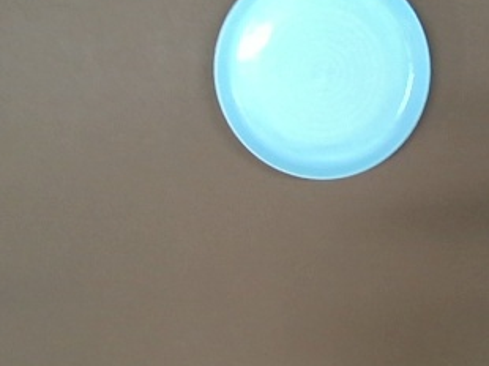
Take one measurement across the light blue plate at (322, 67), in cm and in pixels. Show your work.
True span ≈ 18.8 cm
Edge pixels: (213, 69), (431, 69)
Span in the image = 431 - 213 = 218 px
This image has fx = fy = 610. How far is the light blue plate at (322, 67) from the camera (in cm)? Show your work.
Distance from the camera = focal length * true span / span in the image = 610 * 18.8 / 218 = 52.6 cm
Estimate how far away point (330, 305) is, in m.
0.597
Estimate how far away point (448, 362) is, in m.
0.611
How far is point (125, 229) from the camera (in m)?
0.580
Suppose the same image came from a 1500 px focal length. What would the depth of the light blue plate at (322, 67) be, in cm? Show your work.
Distance from the camera = focal length * true span / span in the image = 1500 * 18.8 / 218 = 129.4 cm
